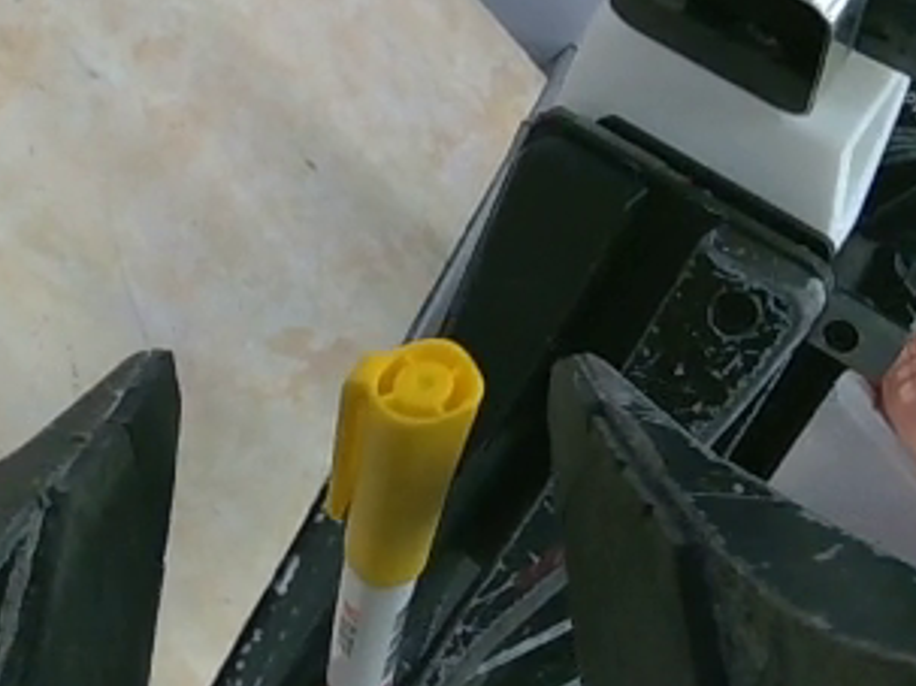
In the real world, how wide is the yellow cap? 1.4 centimeters
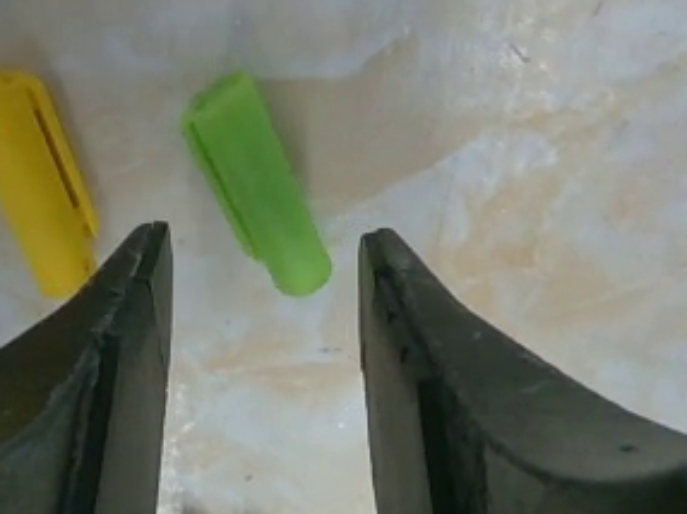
In the real world, how wide is the green cap? 1.3 centimeters
